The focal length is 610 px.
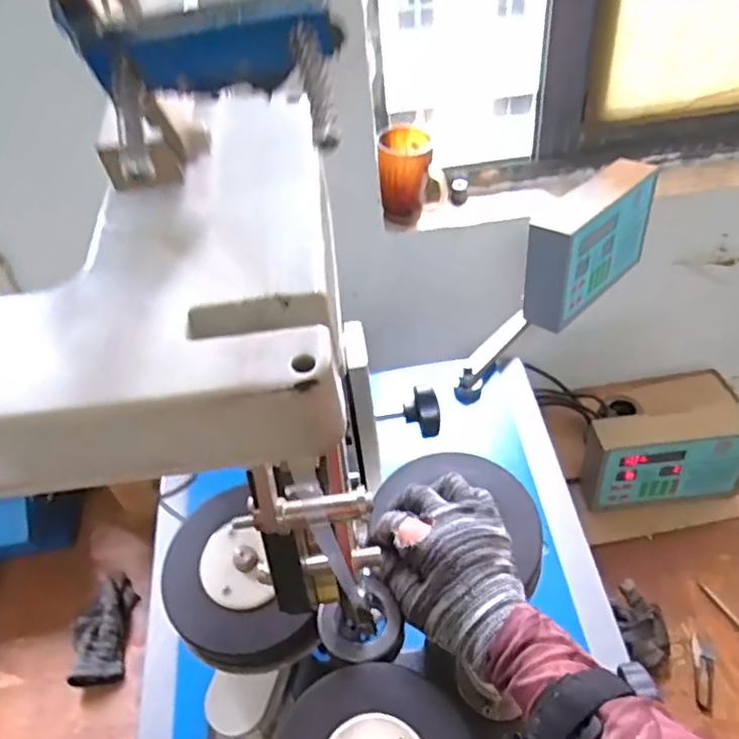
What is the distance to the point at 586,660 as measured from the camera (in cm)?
36.9

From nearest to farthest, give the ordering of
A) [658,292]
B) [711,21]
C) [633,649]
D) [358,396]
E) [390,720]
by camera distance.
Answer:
[390,720] < [358,396] < [633,649] < [711,21] < [658,292]

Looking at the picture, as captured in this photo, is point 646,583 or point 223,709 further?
point 646,583

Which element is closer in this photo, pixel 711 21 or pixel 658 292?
pixel 711 21

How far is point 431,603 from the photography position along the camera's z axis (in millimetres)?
399

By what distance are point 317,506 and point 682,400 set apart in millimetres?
969

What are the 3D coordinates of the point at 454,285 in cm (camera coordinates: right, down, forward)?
(13.7, -13.5, 98.6)

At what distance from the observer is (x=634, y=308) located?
3.381ft

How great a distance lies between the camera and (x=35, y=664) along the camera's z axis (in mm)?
867

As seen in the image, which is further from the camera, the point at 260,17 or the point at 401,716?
the point at 401,716

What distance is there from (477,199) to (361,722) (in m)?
0.749

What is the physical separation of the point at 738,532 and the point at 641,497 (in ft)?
0.459

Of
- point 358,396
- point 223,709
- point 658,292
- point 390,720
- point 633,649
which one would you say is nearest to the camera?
point 390,720

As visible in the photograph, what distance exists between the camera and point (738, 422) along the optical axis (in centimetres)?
83.8

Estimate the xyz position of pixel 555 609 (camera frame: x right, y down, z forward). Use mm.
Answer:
(196, 252, 647)

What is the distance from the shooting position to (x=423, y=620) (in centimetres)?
40.1

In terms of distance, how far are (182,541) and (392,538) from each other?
16.8 centimetres

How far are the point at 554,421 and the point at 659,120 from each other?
19.65 inches

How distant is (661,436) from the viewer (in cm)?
85.8

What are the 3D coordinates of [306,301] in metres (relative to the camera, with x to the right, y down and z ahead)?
(-0.017, -0.018, 0.161)

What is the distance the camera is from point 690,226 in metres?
0.941

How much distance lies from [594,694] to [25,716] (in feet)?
2.731

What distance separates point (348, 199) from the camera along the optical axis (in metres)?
0.832
